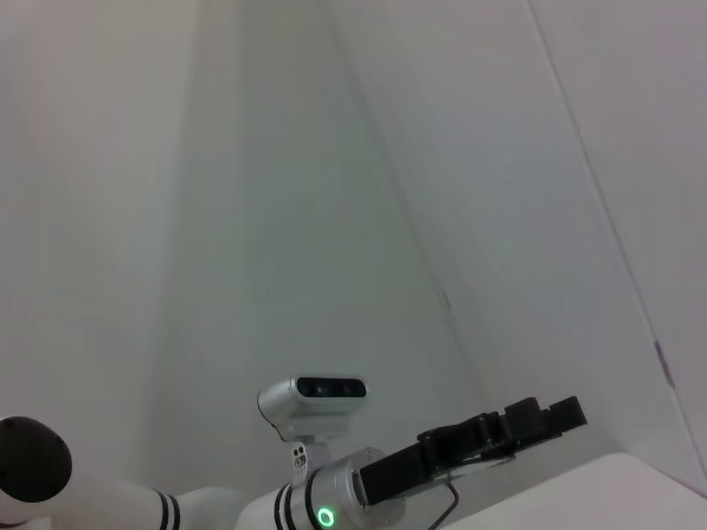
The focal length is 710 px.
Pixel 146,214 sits 0.930 meters from the camera.
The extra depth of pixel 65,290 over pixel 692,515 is 0.288 meters.
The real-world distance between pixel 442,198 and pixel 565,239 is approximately 0.207 meters.
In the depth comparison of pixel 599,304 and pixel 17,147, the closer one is pixel 599,304.
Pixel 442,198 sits 0.882 meters from the camera.
